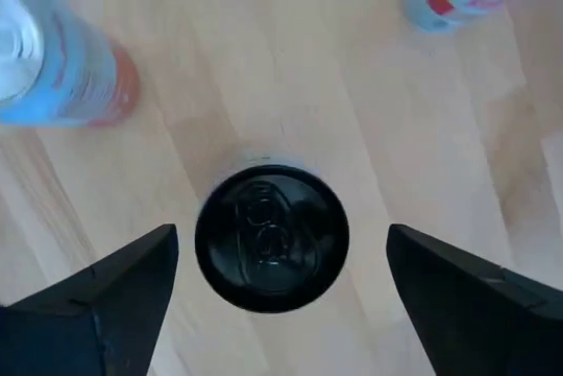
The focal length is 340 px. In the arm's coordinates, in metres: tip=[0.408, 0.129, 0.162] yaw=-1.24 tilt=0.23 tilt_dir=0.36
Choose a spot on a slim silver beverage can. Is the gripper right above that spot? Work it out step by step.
Slim silver beverage can: at (31, 69)
Spot straight below the gripper: (282, 236)
Offset right in the picture ≈ -0.102 m
Offset up in the picture ≈ 0.063 m
Picture right, in the arm's axes = (cos(yaw), sin(yaw)) = (cos(-1.24), sin(-1.24)) = (0.325, -0.946)
Picture up, in the arm's axes = (-sin(yaw), cos(yaw)) = (0.946, 0.325)
Move = offset right × picture right + offset up × picture up = -0.102 × (0.325, -0.946) + 0.063 × (0.946, 0.325) = (0.026, 0.117) m
Target = tip + move = (0.408, 0.129) + (0.026, 0.117) = (0.434, 0.246) m
Distance to move = √(0.026² + 0.117²) = 0.120 m
Lined up (within 0.02 m)? 0.120 ≥ 0.02, so no
